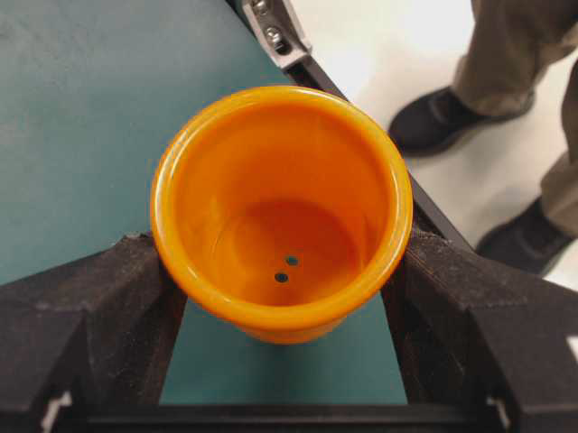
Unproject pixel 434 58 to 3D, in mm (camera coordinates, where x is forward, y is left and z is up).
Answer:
(862, -235, 232)

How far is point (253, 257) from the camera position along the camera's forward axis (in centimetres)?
16.4

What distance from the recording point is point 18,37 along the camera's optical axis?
0.710 ft

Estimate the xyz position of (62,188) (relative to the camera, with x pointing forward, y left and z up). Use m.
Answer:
(0.195, 0.074, 0.008)

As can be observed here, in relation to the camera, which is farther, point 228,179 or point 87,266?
point 228,179

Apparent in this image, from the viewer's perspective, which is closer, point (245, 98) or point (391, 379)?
point (245, 98)

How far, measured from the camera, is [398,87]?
848mm

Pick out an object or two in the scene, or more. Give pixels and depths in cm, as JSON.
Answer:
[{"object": "cup", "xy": [282, 210], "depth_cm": 16.3}]

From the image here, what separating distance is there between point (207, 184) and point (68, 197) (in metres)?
0.073

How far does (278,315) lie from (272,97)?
0.052 metres

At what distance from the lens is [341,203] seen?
155 millimetres

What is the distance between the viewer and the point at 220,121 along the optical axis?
0.133 meters

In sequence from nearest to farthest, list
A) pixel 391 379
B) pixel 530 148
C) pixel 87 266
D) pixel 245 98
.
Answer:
1. pixel 87 266
2. pixel 245 98
3. pixel 391 379
4. pixel 530 148

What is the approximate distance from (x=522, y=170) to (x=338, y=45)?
0.327 metres

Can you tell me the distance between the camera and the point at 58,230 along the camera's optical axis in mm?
191

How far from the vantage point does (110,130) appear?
202 millimetres

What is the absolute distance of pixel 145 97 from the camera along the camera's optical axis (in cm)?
20.6

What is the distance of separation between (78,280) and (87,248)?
0.098 m
